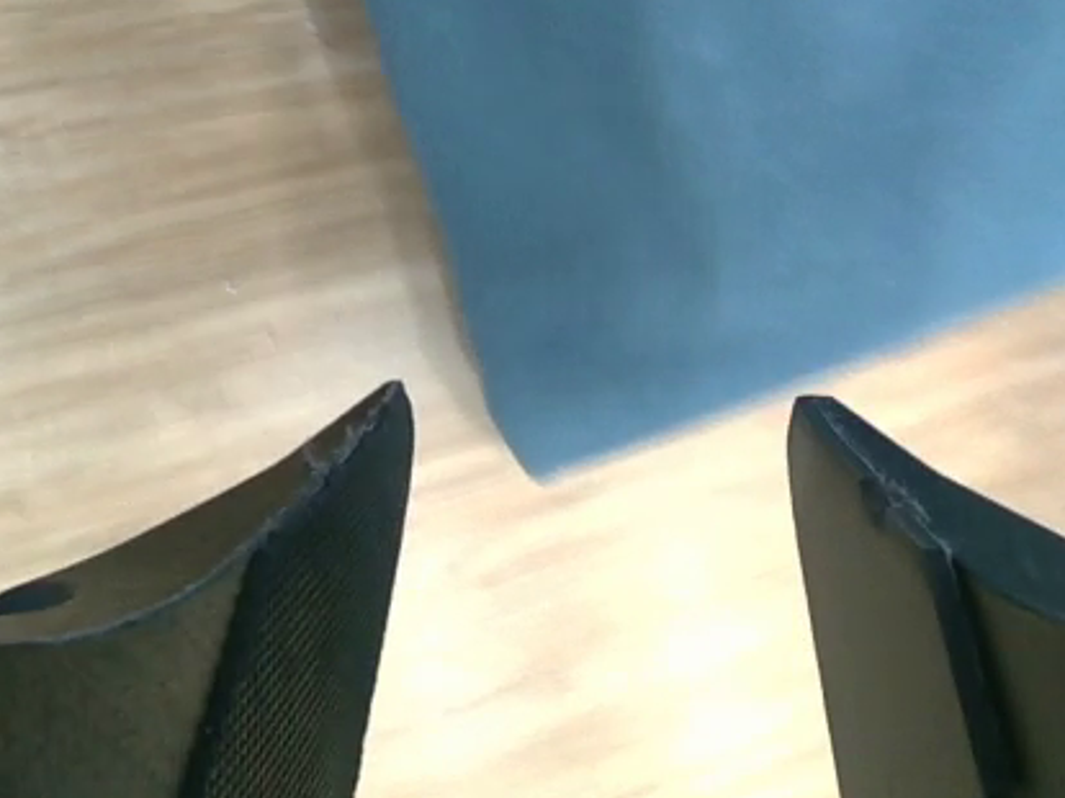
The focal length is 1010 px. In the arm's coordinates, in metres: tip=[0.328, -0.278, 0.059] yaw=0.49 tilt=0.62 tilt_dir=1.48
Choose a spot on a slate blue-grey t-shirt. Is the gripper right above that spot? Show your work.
Slate blue-grey t-shirt: pixel (829, 9)
Where the gripper would land: (568, 362)
Gap right in the image ≈ 0.038 m
Gap up in the image ≈ 0.054 m
Image right, in the arm's axes = (cos(yaw), sin(yaw)) = (cos(0.49), sin(0.49)) = (0.882, 0.471)
Image up, in the arm's axes = (-sin(yaw), cos(yaw)) = (-0.471, 0.882)
Move = gap right × image right + gap up × image up = 0.038 × (0.882, 0.471) + 0.054 × (-0.471, 0.882) = (0.008, 0.066) m
New position = tip + move = (0.328, -0.278) + (0.008, 0.066) = (0.336, -0.212) m
Length of the move = √(0.008² + 0.066²) = 0.066 m
Lined up (within 0.02 m)? 0.066 ≥ 0.02, so no
